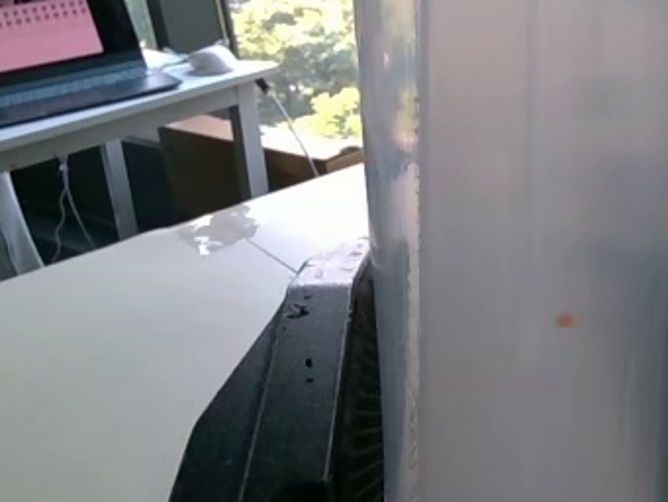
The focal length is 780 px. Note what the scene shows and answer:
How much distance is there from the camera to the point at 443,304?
7.6 cm

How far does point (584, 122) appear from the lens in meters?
0.068

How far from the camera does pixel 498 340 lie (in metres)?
0.073

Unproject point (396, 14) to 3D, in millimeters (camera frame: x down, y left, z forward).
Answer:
(-23, -6, 74)

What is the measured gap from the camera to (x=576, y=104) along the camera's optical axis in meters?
0.067

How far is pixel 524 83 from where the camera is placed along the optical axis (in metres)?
0.068

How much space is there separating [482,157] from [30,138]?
1.251 meters

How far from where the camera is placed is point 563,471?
7.5 cm

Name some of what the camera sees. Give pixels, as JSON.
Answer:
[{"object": "clear barrel", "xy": [525, 155]}]

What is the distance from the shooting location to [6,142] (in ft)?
3.942

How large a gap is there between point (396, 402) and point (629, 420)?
2.4 centimetres

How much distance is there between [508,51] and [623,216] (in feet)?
0.061

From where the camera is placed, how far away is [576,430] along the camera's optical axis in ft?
0.243

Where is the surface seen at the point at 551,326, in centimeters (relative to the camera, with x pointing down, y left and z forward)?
(0.7, -2.1, 7.2)
